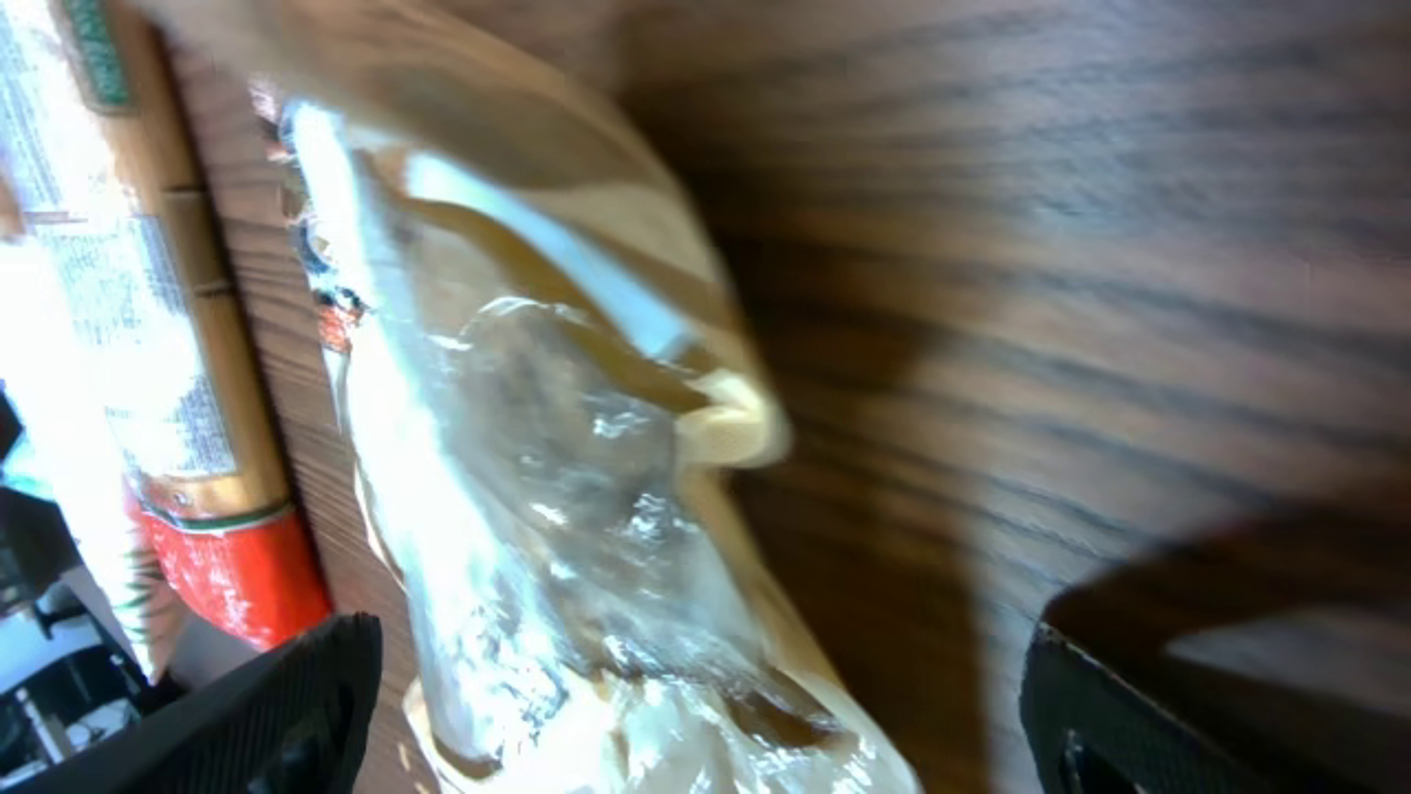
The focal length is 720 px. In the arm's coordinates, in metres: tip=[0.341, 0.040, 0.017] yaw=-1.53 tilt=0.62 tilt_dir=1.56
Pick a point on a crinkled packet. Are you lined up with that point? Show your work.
Crinkled packet: at (552, 393)
Going straight down, the gripper lands at: (756, 597)
Offset right in the picture ≈ -0.029 m
Offset up in the picture ≈ 0.029 m
Picture right, in the arm's axes = (cos(yaw), sin(yaw)) = (cos(-1.53), sin(-1.53)) = (0.041, -0.999)
Picture up, in the arm's axes = (-sin(yaw), cos(yaw)) = (0.999, 0.041)
Move = offset right × picture right + offset up × picture up = -0.029 × (0.041, -0.999) + 0.029 × (0.999, 0.041) = (0.028, 0.030) m
Goal = tip + move = (0.341, 0.040) + (0.028, 0.030) = (0.369, 0.070) m
Distance to move = √(0.028² + 0.030²) = 0.041 m
Lined up (within 0.02 m)? 0.041 ≥ 0.02, so no
